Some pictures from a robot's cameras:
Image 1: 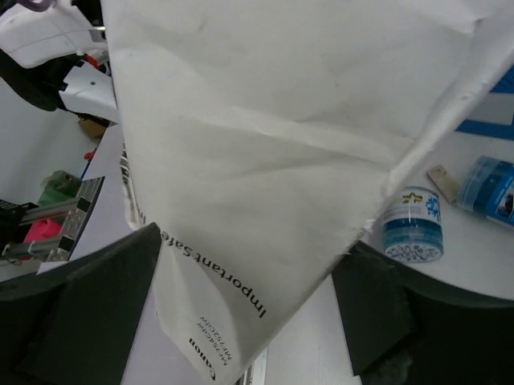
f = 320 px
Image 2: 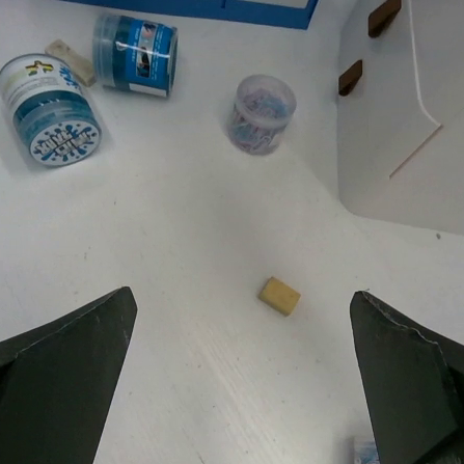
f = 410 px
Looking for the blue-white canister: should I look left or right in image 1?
Right.
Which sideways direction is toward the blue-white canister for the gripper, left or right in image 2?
Left.
